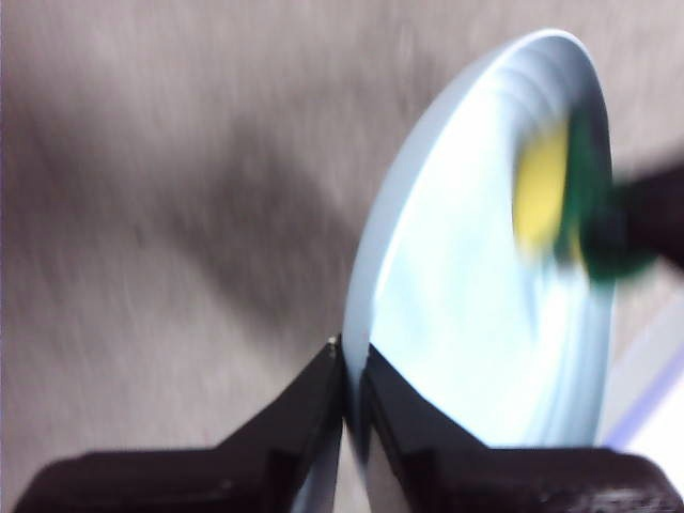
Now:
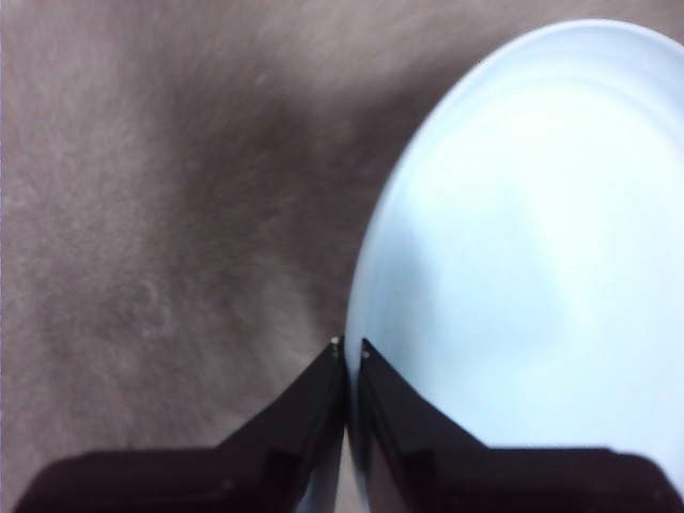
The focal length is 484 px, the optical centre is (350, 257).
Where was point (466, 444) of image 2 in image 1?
on the gripper
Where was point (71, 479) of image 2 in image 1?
on the gripper
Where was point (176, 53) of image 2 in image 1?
out of view
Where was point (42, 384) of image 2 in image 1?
out of view
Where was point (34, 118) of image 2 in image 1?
out of view
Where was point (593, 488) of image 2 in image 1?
on the gripper
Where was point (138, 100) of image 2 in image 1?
out of view
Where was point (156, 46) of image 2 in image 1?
out of view
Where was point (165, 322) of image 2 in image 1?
out of view
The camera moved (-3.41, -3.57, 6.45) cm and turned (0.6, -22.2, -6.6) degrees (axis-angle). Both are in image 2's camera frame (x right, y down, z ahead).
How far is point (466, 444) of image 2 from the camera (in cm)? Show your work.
In image 1: it moves with the camera, so can't triangulate
Depth ≈ 7.9 cm
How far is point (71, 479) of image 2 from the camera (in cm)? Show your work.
In image 1: it moves with the camera, so can't triangulate
Depth ≈ 5.3 cm
